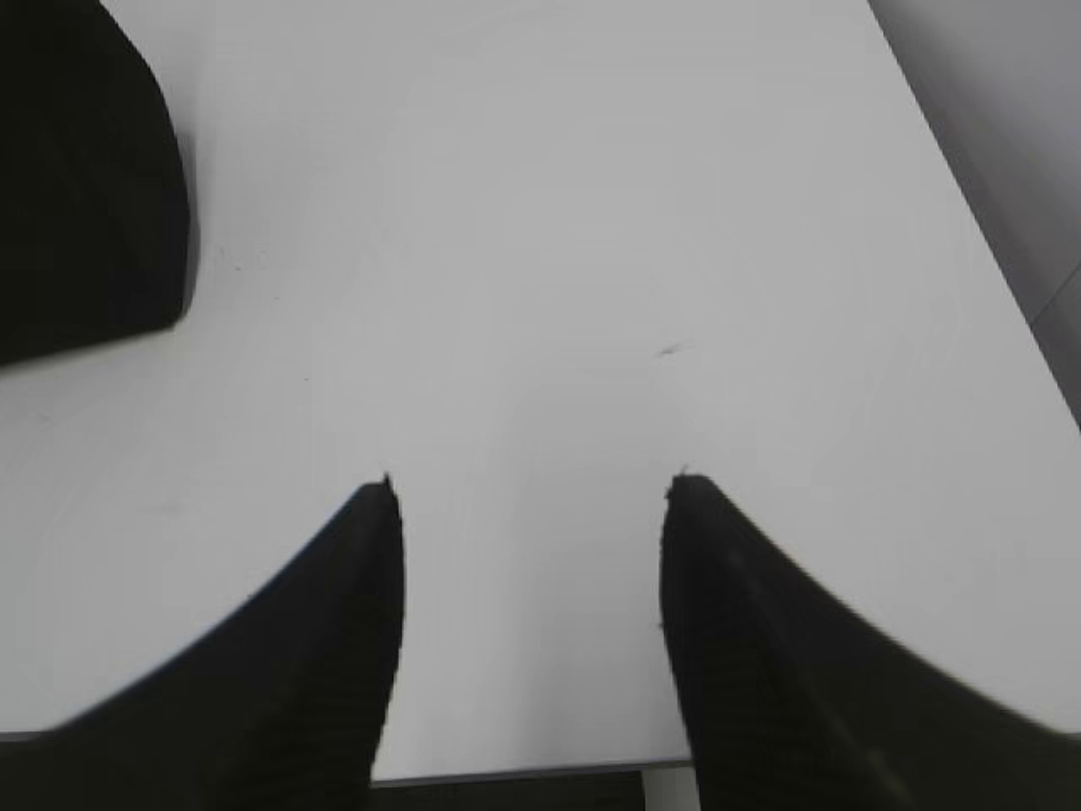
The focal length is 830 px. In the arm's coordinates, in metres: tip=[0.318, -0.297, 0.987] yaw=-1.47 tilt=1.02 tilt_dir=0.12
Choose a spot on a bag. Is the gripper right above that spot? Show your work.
Bag: at (86, 185)
Going straight down, the gripper lands at: (552, 773)
Gap right in the image ≈ -0.178 m
Gap up in the image ≈ 0.206 m
Image right, in the arm's axes = (cos(yaw), sin(yaw)) = (cos(-1.47), sin(-1.47)) = (0.101, -0.995)
Image up, in the arm's axes = (-sin(yaw), cos(yaw)) = (0.995, 0.101)
Move = gap right · image right + gap up · image up = -0.178 · (0.101, -0.995) + 0.206 · (0.995, 0.101) = (0.187, 0.198) m
Target = tip + move = (0.318, -0.297) + (0.187, 0.198) = (0.505, -0.099) m
Length of the move = √(0.187² + 0.198²) = 0.272 m
Lined up (within 0.02 m)? 0.272 ≥ 0.02, so no
